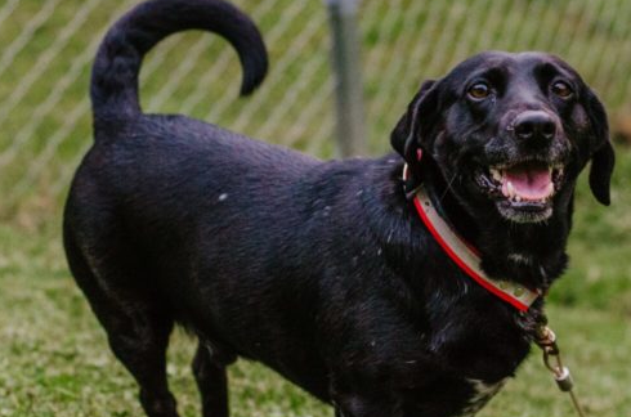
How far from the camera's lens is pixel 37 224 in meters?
5.28

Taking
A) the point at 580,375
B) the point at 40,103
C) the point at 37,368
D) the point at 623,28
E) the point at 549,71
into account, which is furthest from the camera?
the point at 623,28

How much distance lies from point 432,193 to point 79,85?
3877 mm

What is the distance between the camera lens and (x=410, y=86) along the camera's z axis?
6.78 meters

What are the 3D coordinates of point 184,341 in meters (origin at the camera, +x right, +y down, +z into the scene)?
(-0.40, 0.41, 4.39)

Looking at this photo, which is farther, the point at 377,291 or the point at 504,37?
the point at 504,37

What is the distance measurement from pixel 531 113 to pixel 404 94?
409 cm

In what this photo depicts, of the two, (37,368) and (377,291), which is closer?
(377,291)

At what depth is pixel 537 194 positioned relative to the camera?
274cm

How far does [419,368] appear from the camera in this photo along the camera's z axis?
2853 mm

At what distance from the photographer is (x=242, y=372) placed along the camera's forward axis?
4.19 meters

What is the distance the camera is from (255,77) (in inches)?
133

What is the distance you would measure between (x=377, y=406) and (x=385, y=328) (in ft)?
0.53

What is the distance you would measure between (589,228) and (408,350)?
3747 mm

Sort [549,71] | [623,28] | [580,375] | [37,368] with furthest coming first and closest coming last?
[623,28], [580,375], [37,368], [549,71]

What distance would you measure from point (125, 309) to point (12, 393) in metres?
0.52

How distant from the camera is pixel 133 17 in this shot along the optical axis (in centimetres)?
338

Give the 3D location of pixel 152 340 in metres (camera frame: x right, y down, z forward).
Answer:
(-0.38, 0.31, 3.32)

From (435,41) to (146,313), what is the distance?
13.0ft

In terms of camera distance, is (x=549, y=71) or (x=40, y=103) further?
(x=40, y=103)

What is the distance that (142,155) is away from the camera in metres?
3.26

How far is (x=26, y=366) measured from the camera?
12.6ft

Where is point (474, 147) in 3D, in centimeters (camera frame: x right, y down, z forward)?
(31, -12, 278)
